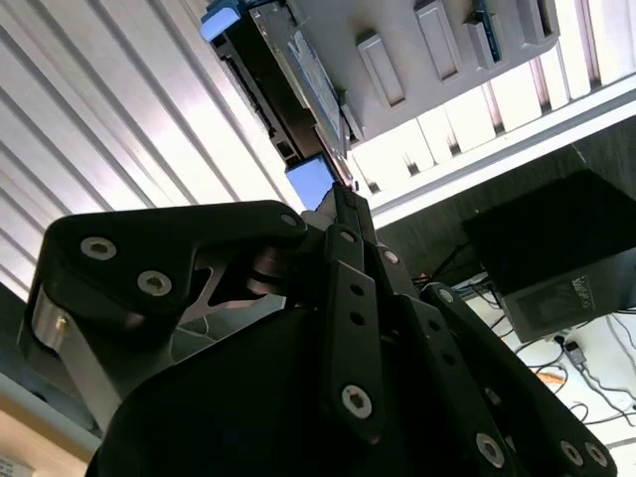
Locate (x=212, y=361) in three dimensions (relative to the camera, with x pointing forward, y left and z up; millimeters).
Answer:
(68, 18, -22)

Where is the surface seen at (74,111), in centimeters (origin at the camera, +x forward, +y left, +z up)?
(33.5, 20.9, 10.7)

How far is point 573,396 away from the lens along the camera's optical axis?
159.5 cm

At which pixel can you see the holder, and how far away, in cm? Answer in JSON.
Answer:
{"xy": [417, 60], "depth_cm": 30.0}

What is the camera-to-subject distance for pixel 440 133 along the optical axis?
1.119 ft

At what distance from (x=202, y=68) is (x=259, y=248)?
266 mm

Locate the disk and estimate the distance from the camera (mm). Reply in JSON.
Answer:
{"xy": [289, 89], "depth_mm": 176}

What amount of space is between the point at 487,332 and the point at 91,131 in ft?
1.188

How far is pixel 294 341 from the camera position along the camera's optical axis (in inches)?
3.14

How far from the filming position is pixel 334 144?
0.197m

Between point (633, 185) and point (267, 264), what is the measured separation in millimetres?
1537

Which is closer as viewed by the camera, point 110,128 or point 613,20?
point 613,20

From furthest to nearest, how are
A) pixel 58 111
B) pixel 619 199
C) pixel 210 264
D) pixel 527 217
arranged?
pixel 527 217, pixel 619 199, pixel 58 111, pixel 210 264

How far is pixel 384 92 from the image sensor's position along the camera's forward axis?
1.007 feet

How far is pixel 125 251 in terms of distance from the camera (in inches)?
3.02

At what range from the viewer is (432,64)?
0.988 feet

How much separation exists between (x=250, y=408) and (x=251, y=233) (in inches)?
1.85

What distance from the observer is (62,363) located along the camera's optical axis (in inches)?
3.28

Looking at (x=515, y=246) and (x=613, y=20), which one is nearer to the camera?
(x=613, y=20)
